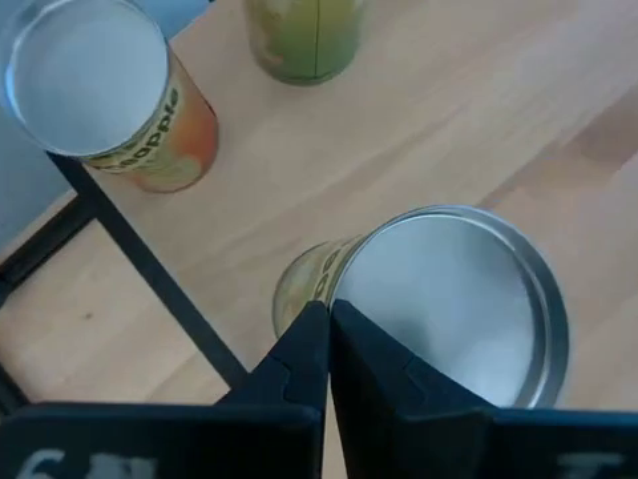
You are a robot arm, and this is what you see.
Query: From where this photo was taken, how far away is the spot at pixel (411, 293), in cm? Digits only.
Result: 12.7
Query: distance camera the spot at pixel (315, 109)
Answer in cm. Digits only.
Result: 25.8
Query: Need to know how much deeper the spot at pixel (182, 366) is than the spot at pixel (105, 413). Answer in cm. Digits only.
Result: 35.9
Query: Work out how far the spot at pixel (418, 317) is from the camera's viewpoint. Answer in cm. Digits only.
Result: 12.7
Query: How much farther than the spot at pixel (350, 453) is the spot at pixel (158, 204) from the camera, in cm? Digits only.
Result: 16.9
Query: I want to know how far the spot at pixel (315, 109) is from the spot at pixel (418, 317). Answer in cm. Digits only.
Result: 16.8
